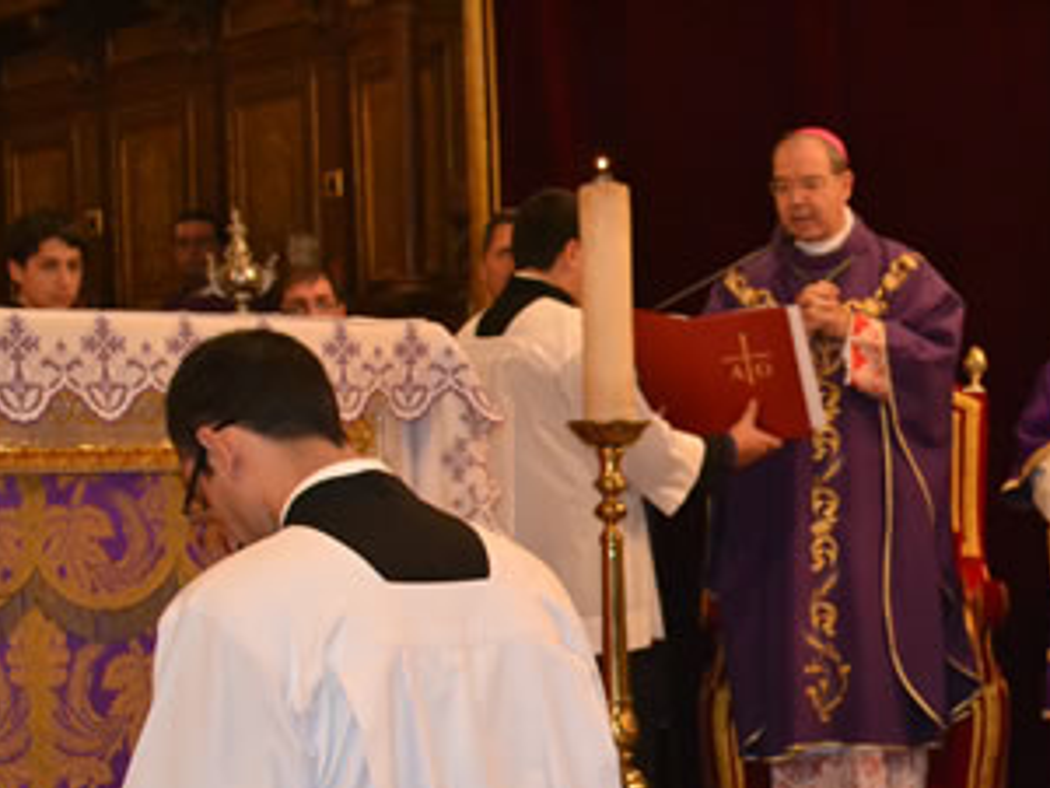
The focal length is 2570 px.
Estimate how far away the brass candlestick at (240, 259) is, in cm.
628.9
